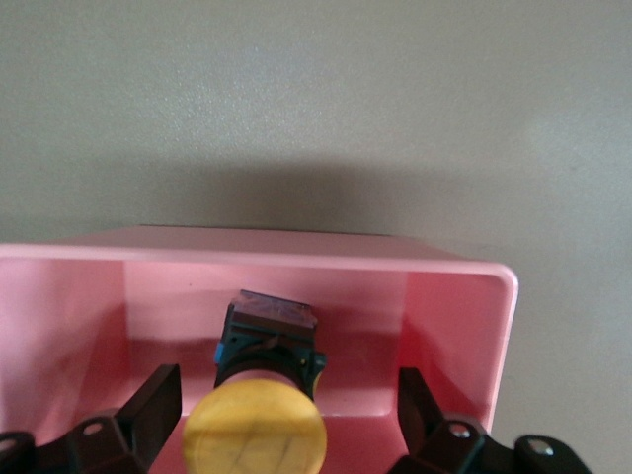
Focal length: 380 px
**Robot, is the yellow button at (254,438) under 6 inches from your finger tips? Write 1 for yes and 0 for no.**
1

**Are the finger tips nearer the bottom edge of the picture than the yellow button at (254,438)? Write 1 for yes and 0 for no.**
0

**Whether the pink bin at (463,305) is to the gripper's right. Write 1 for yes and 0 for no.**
1

